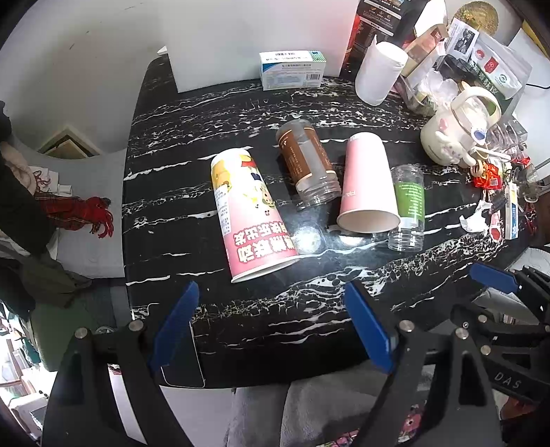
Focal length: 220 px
Which sits in front relative to the camera, the surface at (309, 112) or the surface at (147, 335)?
(a) the surface at (309, 112) (b) the surface at (147, 335)

(b) the surface at (147, 335)

Which is the closer of the two, the surface at (214, 362) or the surface at (407, 100)?
(a) the surface at (407, 100) (b) the surface at (214, 362)

(b) the surface at (214, 362)

Can you tell me whether the surface at (427, 324) or the surface at (440, 189) is closer to the camera?
(a) the surface at (427, 324) (b) the surface at (440, 189)

(a) the surface at (427, 324)

How far away from the viewer does the surface at (437, 232) sit?
(a) 31.7 centimeters (b) 78.0 centimeters (c) 49.7 centimeters (d) 122.4 centimeters

(a) 31.7 centimeters

need distance the surface at (147, 335) to the surface at (309, 112)
(a) 40.4 centimeters (b) 66.7 centimeters

(a) 40.4 centimeters

